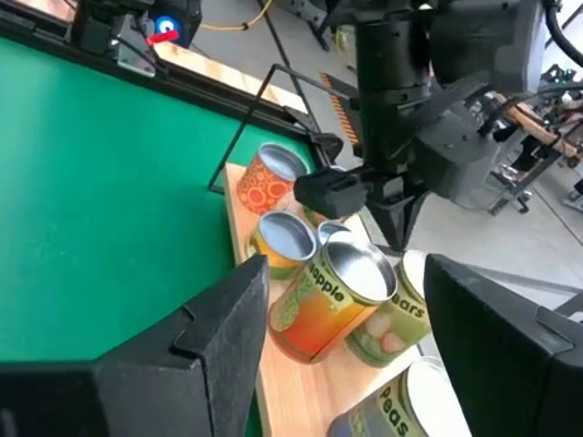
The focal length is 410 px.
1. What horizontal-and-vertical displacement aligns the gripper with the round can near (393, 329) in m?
Roughly 0.056 m to the right and 0.172 m down.
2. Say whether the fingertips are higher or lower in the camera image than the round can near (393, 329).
The fingertips are higher in the camera image.
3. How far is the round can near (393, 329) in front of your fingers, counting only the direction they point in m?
The round can near (393, 329) is 0.207 m ahead.
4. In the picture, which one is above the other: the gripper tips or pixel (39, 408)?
The gripper tips appear above pixel (39, 408) in the picture.
